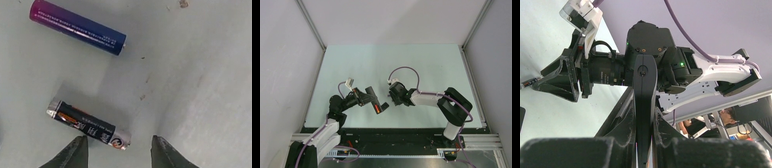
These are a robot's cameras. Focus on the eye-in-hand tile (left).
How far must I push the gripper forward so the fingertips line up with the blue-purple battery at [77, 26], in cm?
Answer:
approximately 2.8 cm
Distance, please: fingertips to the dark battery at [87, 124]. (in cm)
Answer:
approximately 1.9 cm
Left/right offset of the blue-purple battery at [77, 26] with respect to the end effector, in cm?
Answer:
left by 1.8 cm
